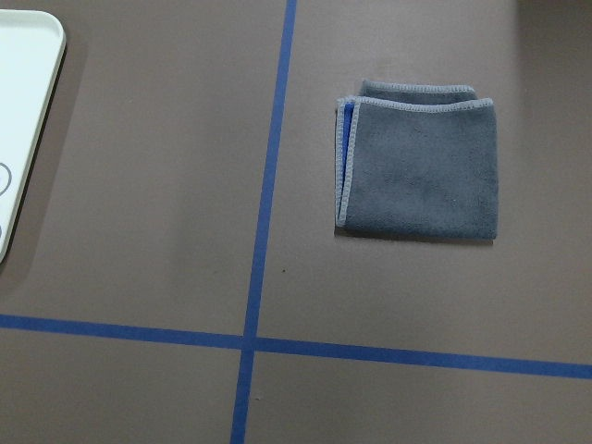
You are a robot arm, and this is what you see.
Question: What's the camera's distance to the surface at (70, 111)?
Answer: Approx. 0.385 m.

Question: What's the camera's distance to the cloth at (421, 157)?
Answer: Approx. 0.348 m.

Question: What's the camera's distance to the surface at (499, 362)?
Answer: Approx. 0.311 m.

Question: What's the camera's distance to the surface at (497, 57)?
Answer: Approx. 0.386 m.

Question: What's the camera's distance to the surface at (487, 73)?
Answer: Approx. 0.382 m.

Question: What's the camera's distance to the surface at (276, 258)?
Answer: Approx. 0.339 m.

